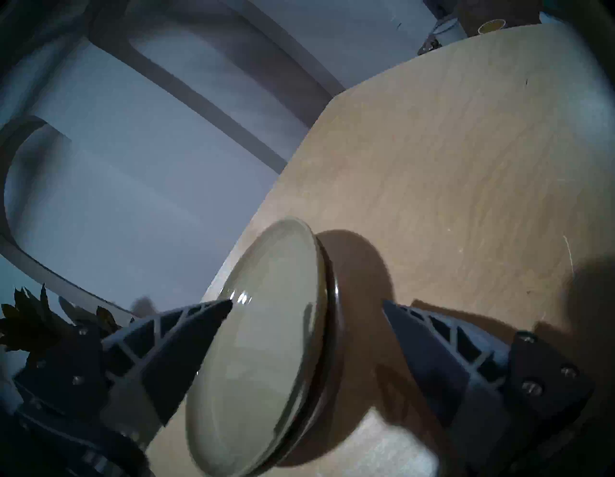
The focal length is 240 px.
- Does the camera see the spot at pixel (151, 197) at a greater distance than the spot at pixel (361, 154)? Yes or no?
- Yes
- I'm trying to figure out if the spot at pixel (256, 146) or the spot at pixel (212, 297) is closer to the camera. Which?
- The spot at pixel (212, 297)
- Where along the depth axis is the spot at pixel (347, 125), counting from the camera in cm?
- Approx. 34.6 centimetres
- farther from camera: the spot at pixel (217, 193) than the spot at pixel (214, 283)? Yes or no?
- Yes
